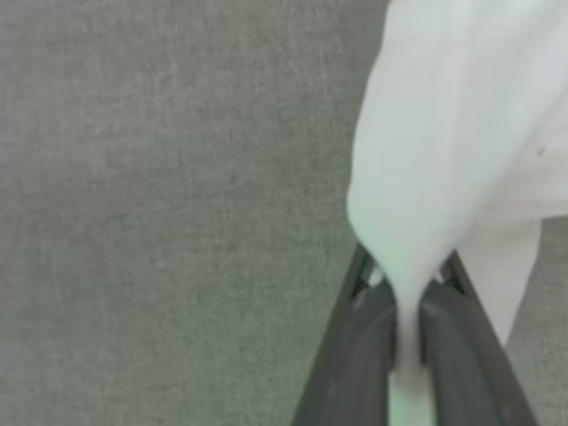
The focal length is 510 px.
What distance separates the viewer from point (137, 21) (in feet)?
0.639

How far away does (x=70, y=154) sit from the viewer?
20.3cm

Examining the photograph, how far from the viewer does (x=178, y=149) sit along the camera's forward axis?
18.5 cm

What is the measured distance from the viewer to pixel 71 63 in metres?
0.205

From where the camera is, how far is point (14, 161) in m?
0.213

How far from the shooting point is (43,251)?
8.11 inches

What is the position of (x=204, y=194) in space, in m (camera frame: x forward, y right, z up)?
(0.181, -0.026, 0.006)

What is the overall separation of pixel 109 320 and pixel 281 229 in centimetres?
6.8

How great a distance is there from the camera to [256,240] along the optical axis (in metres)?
0.174

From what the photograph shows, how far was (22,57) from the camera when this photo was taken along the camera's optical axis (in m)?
0.215

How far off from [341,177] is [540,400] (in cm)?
8.9

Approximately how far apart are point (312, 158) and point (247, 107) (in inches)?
1.16

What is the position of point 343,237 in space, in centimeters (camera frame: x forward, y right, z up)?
(16.3, 1.9, -0.8)

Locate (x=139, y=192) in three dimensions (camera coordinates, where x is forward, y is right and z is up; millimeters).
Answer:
(191, -48, 7)

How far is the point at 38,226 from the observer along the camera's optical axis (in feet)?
0.679

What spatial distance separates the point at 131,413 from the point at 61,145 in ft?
0.317
